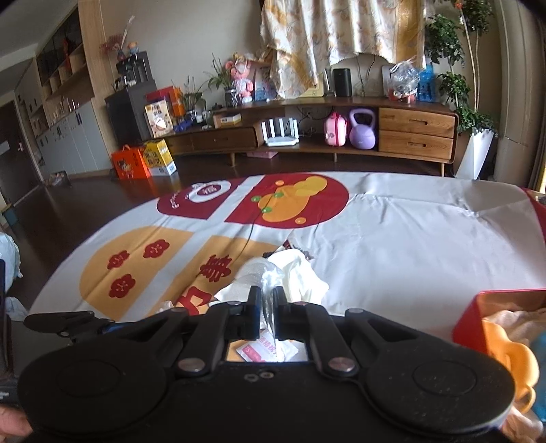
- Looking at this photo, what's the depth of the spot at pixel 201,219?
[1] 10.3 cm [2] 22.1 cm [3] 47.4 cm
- 3
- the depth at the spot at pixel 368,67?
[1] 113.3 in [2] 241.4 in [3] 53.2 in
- 3
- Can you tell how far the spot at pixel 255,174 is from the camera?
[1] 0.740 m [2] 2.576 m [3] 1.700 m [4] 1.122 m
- 3
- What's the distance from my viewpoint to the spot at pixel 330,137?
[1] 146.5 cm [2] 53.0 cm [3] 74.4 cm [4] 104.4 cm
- 1
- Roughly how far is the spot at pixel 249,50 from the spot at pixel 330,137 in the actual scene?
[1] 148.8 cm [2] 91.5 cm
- 2
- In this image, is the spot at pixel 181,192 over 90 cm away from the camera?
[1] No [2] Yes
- 1
